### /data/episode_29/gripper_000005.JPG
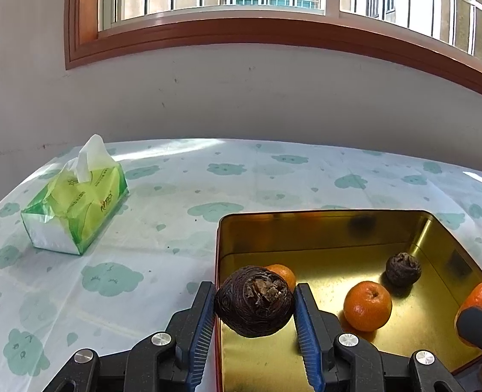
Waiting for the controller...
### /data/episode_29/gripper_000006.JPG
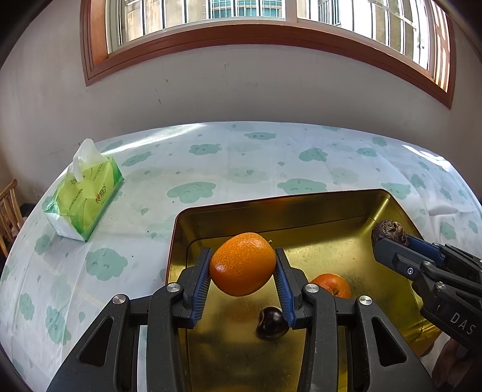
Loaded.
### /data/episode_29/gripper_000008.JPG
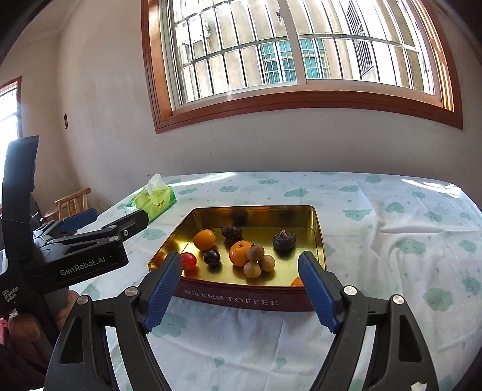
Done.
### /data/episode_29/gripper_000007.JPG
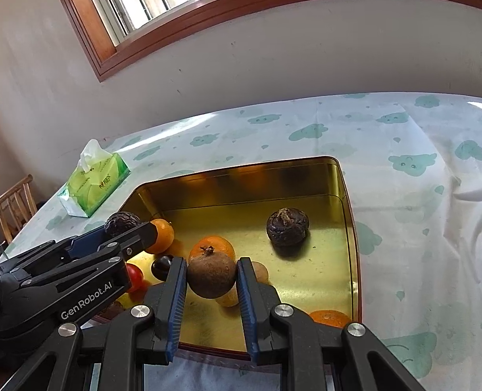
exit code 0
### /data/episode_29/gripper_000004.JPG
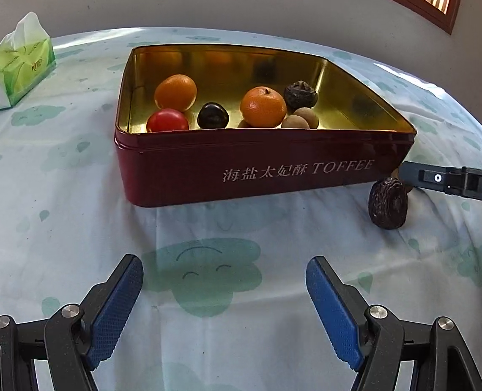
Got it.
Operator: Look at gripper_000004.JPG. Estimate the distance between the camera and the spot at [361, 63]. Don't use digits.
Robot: twenty-one inches
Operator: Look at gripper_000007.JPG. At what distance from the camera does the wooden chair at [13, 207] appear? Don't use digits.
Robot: thirty-six inches
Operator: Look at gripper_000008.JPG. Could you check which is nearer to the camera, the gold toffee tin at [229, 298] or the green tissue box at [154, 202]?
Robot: the gold toffee tin
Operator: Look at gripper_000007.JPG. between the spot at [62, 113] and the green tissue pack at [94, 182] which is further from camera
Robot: the spot at [62, 113]
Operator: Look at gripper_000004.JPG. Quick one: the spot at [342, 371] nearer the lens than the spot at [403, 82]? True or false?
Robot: true
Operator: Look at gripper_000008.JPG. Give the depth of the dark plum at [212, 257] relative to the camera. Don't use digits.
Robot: eleven inches
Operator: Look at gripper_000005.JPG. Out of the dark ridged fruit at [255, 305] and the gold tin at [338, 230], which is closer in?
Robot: the dark ridged fruit
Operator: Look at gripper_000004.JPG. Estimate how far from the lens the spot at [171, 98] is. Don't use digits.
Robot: eight inches
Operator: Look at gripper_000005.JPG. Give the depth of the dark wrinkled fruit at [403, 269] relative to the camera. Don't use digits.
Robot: eight inches
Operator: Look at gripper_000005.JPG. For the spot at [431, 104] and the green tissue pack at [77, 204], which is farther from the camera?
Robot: the spot at [431, 104]
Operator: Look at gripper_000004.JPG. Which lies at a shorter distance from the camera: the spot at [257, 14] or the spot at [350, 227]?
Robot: the spot at [350, 227]
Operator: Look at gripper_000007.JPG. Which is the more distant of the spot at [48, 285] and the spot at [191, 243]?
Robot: the spot at [191, 243]
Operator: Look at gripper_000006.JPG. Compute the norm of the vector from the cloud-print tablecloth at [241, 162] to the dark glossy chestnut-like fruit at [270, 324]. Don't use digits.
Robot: ten inches
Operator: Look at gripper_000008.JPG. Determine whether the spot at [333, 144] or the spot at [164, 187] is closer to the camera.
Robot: the spot at [164, 187]
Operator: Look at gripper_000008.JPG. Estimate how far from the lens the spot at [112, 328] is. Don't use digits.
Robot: seven inches
